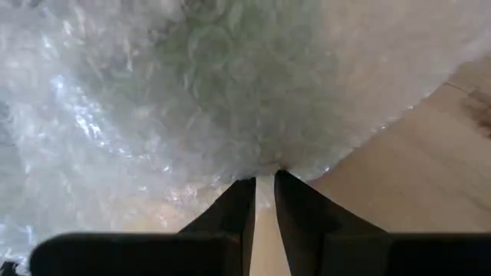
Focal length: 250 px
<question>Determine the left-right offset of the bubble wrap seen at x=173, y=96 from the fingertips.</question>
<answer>3.7 cm left</answer>
